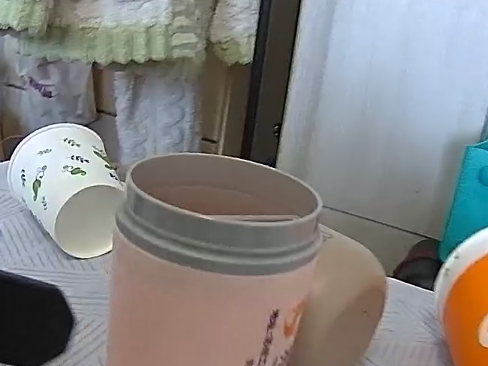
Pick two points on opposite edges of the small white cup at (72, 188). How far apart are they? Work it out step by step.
Physical size: about 6.0 cm
Edges: (37, 219), (108, 158)
Apparent size = sqrt((108 - 37)^2 + (219 - 158)^2) = 94 px
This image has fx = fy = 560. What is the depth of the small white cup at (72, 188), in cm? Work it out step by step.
Depth = focal length * physical size / apparent size = 560 * 6.0 / 94 = 35.7 cm
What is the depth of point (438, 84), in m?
0.842
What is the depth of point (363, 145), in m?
0.941
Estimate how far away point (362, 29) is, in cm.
86.6
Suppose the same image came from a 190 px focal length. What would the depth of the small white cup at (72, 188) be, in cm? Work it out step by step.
Depth = focal length * physical size / apparent size = 190 * 6.0 / 94 = 12.1 cm
